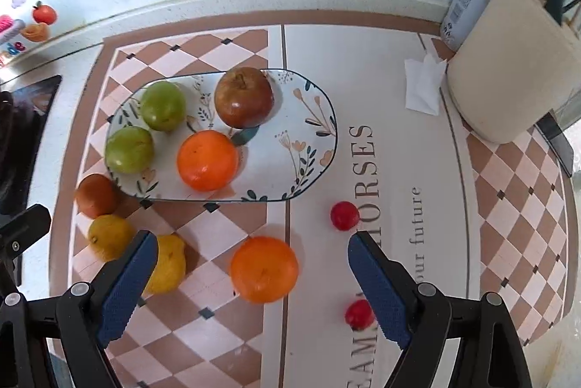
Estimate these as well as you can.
<question>Suppose the image is mirrored so that its left and right trade places. Is the white tissue then on the left or right side?</question>
<answer>Left</answer>
<question>If the white tissue were nudged slightly leftward in the image, would it get farther sideways from the brown-red apple?</question>
<answer>No</answer>
<question>After mirroring the image top-to-bottom, which would appear higher, the orange near column 207, row 159 or the brown-red apple?</question>
<answer>The orange</answer>
